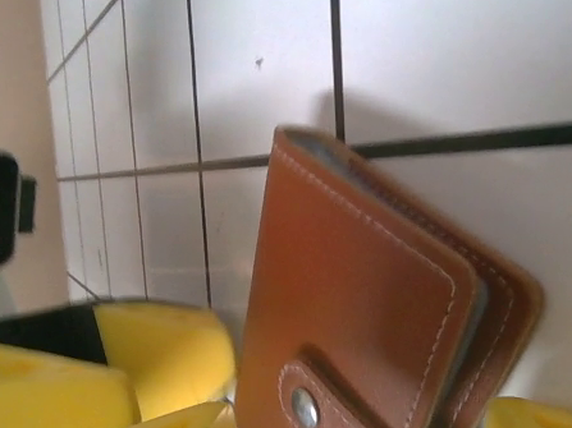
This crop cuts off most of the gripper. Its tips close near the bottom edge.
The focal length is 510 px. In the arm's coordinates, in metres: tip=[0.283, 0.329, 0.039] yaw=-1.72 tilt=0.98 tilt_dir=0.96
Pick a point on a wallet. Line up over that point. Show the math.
Wallet: at (389, 322)
Going straight down, the gripper lands at: (400, 411)
Offset right in the picture ~ -0.002 m
Offset up in the picture ~ 0.017 m
Picture right, in the arm's axes = (cos(yaw), sin(yaw)) = (cos(-1.72), sin(-1.72)) = (-0.149, -0.989)
Picture up, in the arm's axes = (-sin(yaw), cos(yaw)) = (0.989, -0.149)
Move = offset right * picture right + offset up * picture up = -0.002 * (-0.149, -0.989) + 0.017 * (0.989, -0.149) = (0.017, -0.001) m
New position = tip + move = (0.283, 0.329) + (0.017, -0.001) = (0.300, 0.328) m
Length of the move = sqrt(0.017**2 + (-0.001)**2) = 0.017 m
Already lined up (within 0.02 m)? 0.017 < 0.02, so yes
